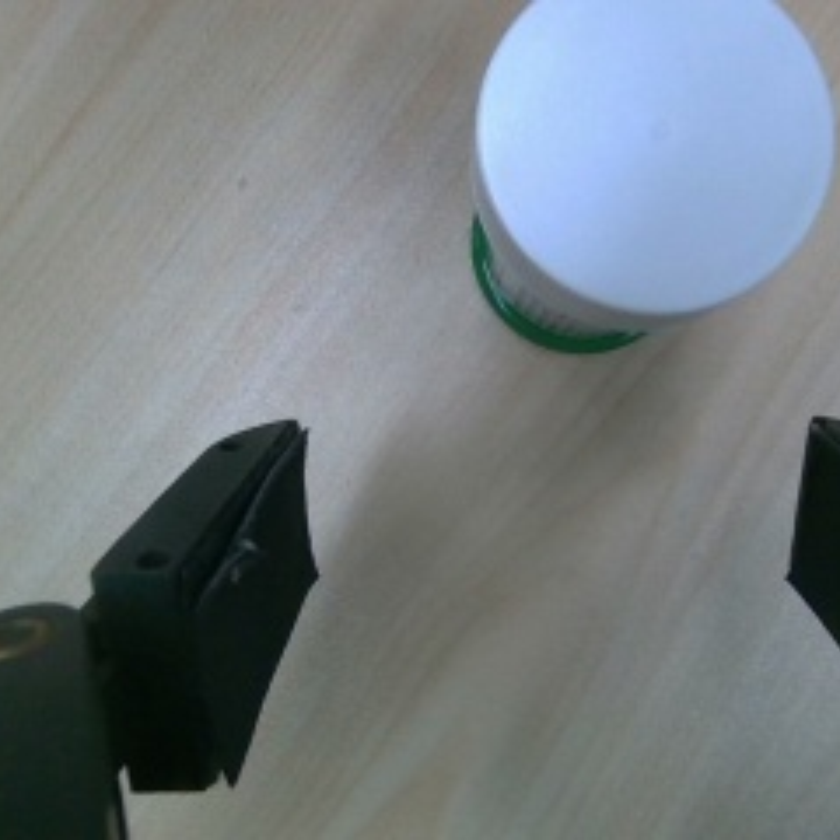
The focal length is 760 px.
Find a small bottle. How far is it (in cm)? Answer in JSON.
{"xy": [656, 113], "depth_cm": 8.3}
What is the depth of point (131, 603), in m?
0.065
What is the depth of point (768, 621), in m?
0.144
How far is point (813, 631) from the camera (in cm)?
14.4
